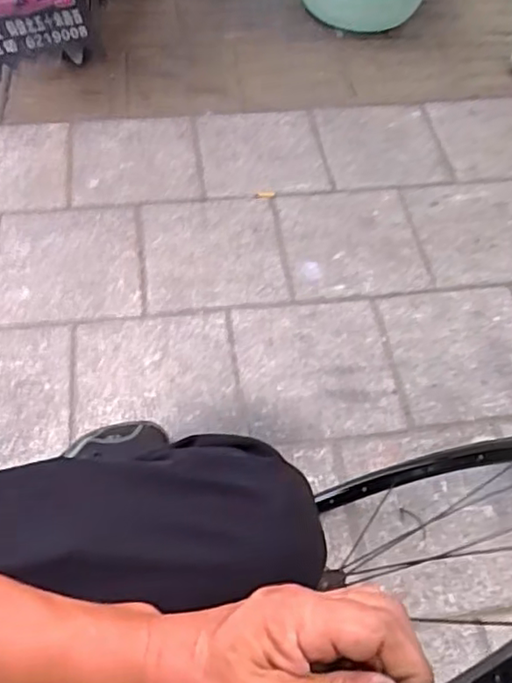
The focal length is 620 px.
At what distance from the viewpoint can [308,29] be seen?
141.1 centimetres

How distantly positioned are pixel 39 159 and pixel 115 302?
38.3 cm

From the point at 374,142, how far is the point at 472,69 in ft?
1.15

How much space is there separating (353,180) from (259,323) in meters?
0.38

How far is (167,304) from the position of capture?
3.302ft

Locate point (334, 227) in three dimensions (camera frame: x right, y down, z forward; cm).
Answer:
(14.1, -20.5, 110.3)

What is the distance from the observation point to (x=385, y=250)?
3.557 feet

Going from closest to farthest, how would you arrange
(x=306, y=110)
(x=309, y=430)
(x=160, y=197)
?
(x=309, y=430), (x=160, y=197), (x=306, y=110)

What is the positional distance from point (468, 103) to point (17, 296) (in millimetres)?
994

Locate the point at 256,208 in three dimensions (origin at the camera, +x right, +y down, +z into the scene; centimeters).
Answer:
(0.1, -24.8, 113.7)

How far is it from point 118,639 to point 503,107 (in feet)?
4.35

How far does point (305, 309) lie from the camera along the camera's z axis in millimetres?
1024

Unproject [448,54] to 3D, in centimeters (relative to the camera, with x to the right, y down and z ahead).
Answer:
(44.3, -66.1, 139.8)

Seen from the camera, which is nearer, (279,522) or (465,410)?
(279,522)

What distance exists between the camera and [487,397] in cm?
95.6

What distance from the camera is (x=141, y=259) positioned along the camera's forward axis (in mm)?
1066

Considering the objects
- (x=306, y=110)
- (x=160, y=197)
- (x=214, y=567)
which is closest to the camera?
(x=214, y=567)

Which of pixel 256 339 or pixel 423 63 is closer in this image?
pixel 256 339

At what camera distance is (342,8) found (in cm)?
138.1

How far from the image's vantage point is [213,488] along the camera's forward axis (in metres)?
0.42

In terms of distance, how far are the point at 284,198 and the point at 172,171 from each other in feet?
0.73

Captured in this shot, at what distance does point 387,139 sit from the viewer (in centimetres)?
124.2

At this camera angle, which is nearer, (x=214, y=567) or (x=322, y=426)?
(x=214, y=567)
